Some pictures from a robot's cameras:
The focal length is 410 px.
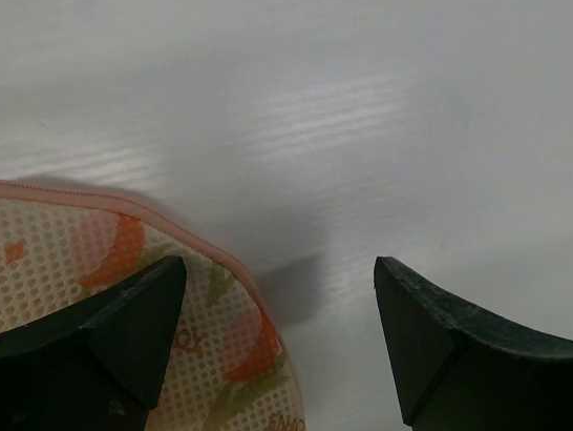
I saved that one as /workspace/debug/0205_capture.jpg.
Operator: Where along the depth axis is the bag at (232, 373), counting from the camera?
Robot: 15.1 centimeters
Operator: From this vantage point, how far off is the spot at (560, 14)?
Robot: 18.9 centimeters
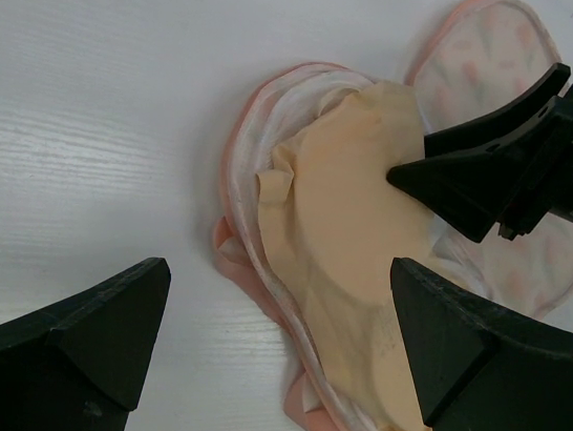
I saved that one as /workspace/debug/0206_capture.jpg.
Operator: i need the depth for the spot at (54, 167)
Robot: 24.1 centimeters
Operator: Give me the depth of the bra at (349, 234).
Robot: 28.2 centimeters
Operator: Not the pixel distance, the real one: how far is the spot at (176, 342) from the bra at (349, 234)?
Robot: 13.6 centimeters
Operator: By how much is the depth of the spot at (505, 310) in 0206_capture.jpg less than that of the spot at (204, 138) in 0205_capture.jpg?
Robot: 7.1 centimeters
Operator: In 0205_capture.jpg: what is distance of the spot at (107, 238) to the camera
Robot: 14.3 centimeters
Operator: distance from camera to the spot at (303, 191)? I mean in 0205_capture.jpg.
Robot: 17.3 centimeters
